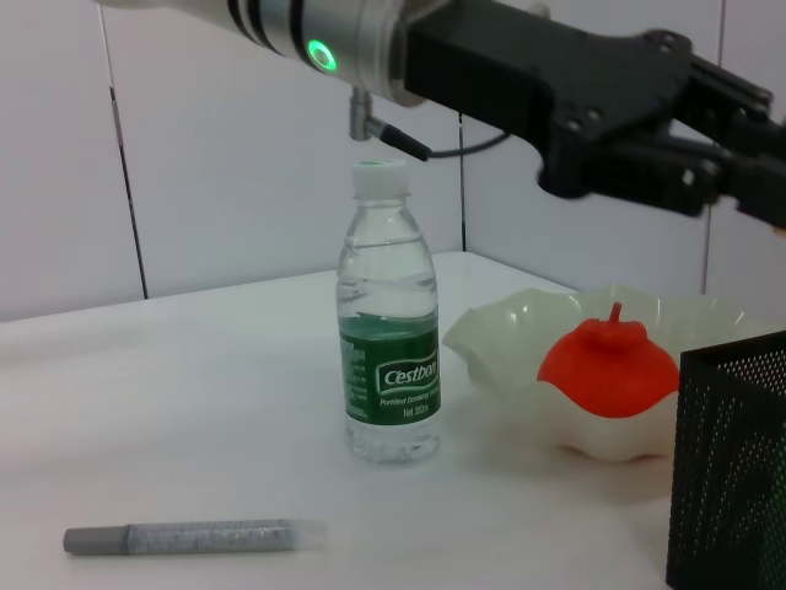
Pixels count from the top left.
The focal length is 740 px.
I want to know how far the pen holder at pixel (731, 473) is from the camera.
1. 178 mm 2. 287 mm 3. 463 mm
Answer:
2
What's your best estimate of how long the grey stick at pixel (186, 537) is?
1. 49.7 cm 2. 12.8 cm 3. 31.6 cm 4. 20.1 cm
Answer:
2
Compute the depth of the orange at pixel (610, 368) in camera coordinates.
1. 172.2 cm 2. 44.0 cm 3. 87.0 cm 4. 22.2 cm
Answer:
2
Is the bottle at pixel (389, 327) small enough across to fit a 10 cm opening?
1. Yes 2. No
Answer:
1
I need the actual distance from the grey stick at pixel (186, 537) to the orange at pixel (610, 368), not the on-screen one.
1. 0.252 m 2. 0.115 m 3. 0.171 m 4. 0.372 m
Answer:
1
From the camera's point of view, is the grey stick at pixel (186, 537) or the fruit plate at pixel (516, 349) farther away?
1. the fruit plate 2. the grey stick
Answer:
1
